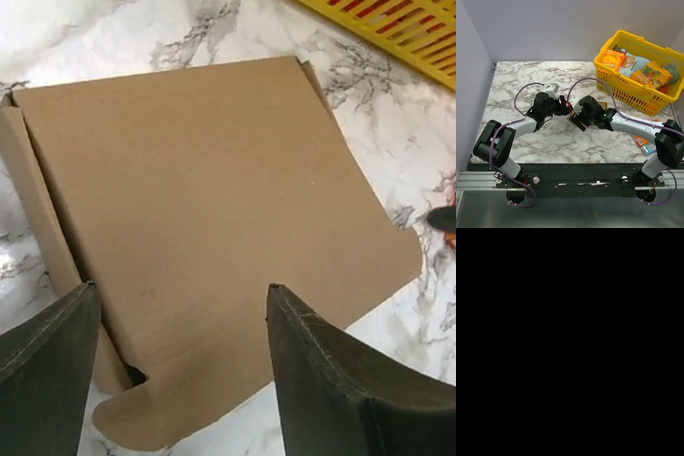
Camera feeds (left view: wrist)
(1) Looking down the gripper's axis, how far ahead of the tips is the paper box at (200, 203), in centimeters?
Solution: 7.7 cm.
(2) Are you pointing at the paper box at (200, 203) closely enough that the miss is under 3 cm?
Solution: No
